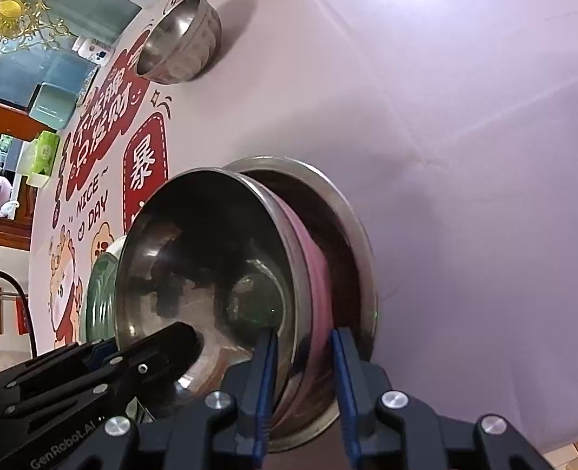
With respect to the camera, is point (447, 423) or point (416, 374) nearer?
point (447, 423)

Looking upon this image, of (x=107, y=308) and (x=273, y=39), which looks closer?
(x=273, y=39)

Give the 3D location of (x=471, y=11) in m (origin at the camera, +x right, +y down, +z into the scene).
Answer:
(0.120, -0.154, 0.160)

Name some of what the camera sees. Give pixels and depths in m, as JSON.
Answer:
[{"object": "round table", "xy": [491, 121], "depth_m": 0.147}]

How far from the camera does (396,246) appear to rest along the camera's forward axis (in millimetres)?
167

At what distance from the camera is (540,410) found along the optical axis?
0.343ft

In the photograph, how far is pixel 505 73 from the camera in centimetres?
14.4

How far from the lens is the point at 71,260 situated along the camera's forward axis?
0.461 m

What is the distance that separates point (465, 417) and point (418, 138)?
0.493 feet

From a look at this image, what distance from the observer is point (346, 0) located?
22.4 cm

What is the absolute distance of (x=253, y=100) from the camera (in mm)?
258

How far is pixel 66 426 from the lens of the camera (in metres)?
0.081

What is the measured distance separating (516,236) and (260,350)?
4.99 inches

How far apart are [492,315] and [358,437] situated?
103 millimetres

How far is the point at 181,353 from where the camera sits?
162mm

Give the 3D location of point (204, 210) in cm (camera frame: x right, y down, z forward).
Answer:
(-4.2, -1.2, 16.2)

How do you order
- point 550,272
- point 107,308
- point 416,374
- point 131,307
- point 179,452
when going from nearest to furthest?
point 179,452, point 550,272, point 416,374, point 131,307, point 107,308

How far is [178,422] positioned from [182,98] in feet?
1.118
